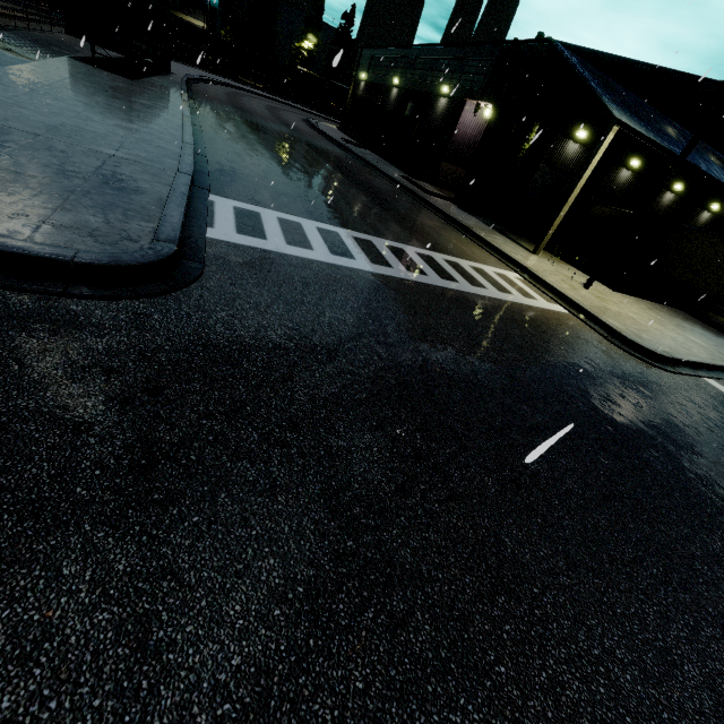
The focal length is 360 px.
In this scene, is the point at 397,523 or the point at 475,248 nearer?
the point at 397,523

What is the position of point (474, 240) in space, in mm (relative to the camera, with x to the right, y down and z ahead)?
(4837, -5225, 15555)

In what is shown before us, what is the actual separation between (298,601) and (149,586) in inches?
37.9

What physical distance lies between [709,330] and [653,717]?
19160 millimetres

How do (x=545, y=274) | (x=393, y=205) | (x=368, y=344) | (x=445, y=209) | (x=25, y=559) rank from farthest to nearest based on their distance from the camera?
1. (x=445, y=209)
2. (x=393, y=205)
3. (x=545, y=274)
4. (x=368, y=344)
5. (x=25, y=559)

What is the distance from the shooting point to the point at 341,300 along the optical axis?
661cm

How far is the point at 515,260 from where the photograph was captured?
552 inches

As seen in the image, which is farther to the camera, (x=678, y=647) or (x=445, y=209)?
(x=445, y=209)

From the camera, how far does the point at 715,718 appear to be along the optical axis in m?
2.83

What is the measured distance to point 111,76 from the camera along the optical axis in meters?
17.1

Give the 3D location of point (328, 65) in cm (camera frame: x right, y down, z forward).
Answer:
(-630, -5609, 6838)

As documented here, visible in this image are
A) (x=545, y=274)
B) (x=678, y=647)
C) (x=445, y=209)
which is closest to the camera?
(x=678, y=647)

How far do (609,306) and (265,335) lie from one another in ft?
42.9

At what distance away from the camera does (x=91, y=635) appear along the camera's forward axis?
2.04 m

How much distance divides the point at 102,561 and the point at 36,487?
770 millimetres

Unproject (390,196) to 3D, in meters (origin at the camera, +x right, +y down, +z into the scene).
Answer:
(1.43, -8.24, 18.00)

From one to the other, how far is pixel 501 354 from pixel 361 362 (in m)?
3.32

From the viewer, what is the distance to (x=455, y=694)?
2.40 metres

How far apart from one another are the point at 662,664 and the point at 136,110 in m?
18.3

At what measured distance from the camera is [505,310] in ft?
30.8

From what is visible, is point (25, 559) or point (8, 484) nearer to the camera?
point (25, 559)

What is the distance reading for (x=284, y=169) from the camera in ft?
47.7

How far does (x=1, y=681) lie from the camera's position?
1.81m
